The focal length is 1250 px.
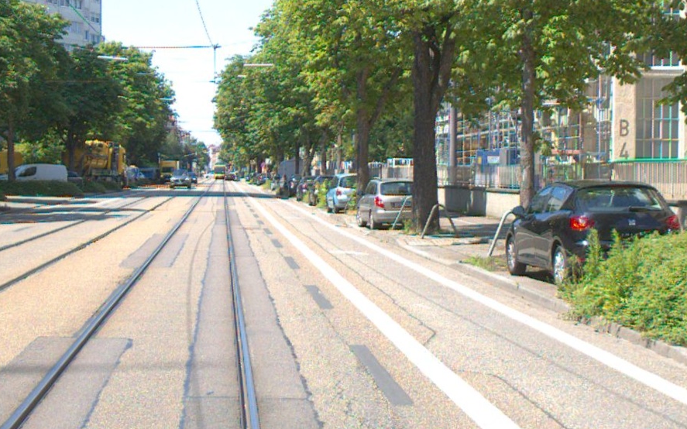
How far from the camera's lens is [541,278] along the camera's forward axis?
18.9 metres

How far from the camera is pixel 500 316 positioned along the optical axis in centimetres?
1417

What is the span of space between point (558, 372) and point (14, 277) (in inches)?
384

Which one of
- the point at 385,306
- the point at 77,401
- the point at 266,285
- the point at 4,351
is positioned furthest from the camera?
the point at 266,285

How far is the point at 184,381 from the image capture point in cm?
914

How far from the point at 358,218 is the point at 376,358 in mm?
29843

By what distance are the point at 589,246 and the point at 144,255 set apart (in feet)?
32.5

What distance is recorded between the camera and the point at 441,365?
10167 millimetres

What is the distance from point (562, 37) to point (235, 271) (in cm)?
1150

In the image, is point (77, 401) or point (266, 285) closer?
point (77, 401)

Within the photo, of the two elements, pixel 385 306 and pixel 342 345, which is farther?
pixel 385 306

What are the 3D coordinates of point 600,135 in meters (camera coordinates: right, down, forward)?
(10.22, -3.04, 50.57)

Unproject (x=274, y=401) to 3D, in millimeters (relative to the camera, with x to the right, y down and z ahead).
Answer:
(-462, 1188, 8367)

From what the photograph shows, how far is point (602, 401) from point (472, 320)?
477 centimetres

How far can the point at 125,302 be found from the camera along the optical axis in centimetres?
1445

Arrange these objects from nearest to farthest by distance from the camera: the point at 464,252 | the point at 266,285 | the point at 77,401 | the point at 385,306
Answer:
the point at 77,401
the point at 385,306
the point at 266,285
the point at 464,252

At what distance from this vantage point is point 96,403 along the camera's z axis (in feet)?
26.9

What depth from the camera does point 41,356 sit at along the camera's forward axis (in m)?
10.1

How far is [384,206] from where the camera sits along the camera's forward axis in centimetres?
3679

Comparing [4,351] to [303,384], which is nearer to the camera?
[303,384]

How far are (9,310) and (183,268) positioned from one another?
650cm

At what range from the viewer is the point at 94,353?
10288 mm

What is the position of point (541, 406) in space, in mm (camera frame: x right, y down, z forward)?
(1332, 1234, 8626)
